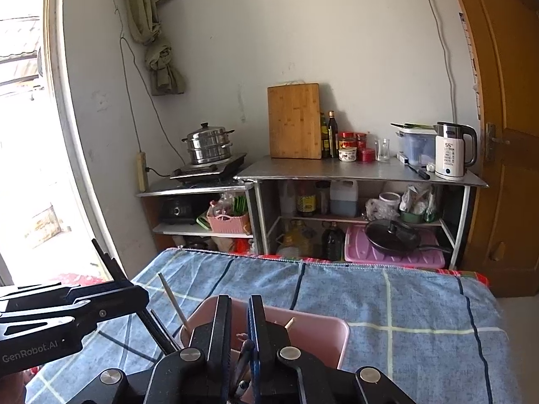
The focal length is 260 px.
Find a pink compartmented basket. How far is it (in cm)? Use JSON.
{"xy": [221, 223], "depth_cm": 134.5}
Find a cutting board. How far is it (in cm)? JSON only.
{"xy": [295, 137], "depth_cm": 136.2}
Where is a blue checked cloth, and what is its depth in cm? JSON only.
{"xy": [430, 329], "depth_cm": 29.9}
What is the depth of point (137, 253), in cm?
151.9
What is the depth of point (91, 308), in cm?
13.5
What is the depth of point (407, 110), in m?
1.061
